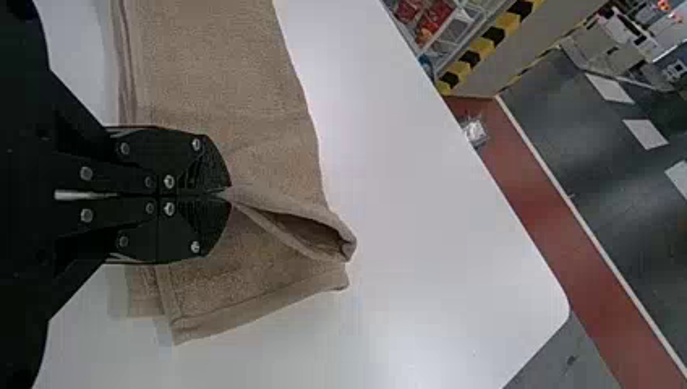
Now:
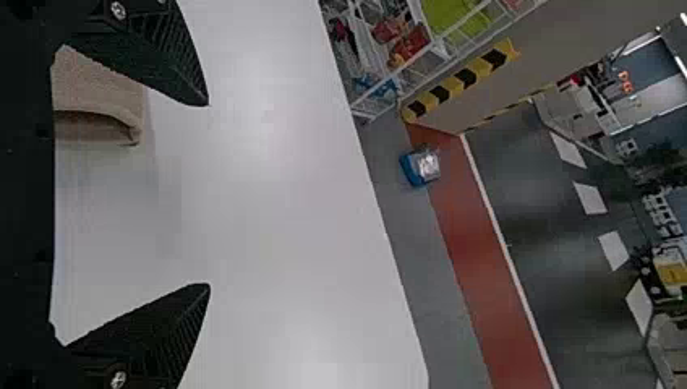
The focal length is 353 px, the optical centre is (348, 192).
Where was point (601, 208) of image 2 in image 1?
[660, 140]
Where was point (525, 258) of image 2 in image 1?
[592, 206]
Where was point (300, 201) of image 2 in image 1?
[422, 159]
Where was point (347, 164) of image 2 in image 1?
[445, 123]
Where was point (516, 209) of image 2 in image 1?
[570, 160]
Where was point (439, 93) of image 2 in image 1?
[470, 58]
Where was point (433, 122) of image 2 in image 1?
[468, 89]
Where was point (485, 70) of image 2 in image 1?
[513, 23]
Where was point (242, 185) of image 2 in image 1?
[376, 152]
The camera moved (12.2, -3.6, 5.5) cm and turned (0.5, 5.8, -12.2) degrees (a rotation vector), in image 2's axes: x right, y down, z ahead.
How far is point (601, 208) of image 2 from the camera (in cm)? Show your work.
In image 1: (660, 140)
Lens distortion: small
Corrected for the turn = (660, 140) rotated by (-0.5, -5.8, 12.2) degrees = (605, 205)
Disparity in x = 605 - 601 = 4 px, too small to triangulate
Depth by eye: about 687.9 cm
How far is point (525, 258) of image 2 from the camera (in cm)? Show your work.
In image 1: (592, 206)
Lens distortion: small
Corrected for the turn = (592, 206) rotated by (-0.5, -5.8, 12.2) degrees = (535, 253)
Disparity in x = 535 - 525 = 10 px
Pixels from centre = 535 - 348 = 187 px
Depth = (focal length * move right - pixels from centre * move ahead) / disparity = (353 * 12.2 - 187 * 5.5) / 10 = (4306.6 - 1028.5) / 10 = 3278.1 / 10 = 327.8 cm
